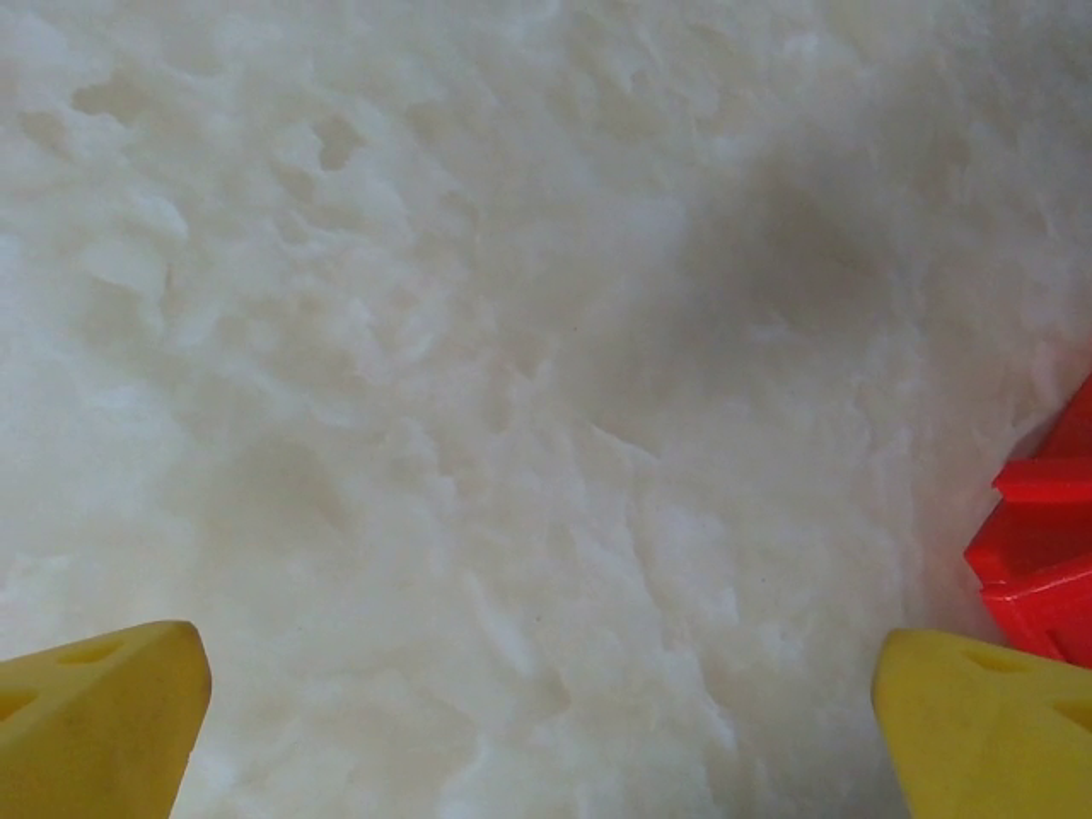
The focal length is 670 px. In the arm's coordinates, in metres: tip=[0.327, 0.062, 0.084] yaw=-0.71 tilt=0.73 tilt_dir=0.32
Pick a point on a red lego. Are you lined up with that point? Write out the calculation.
Red lego: pixel (1029, 555)
Spot straight below the gripper: (410, 601)
Gap right in the image ≈ 0.188 m
Gap up in the image ≈ 0.009 m
Image right, in the arm's axes = (cos(yaw), sin(yaw)) = (cos(-0.71), sin(-0.71)) = (0.758, -0.652)
Image up, in the arm's axes = (-sin(yaw), cos(yaw)) = (0.652, 0.758)
Move = gap right * image right + gap up * image up = 0.188 * (0.758, -0.652) + 0.009 * (0.652, 0.758) = (0.148, -0.116) m
Target = tip + move = (0.327, 0.062) + (0.148, -0.116) = (0.475, -0.054) m
Distance to move = sqrt(0.148^2 + (-0.116)^2) = 0.188 m
Lined up (within 0.02 m)? 0.188 >= 0.02, so no
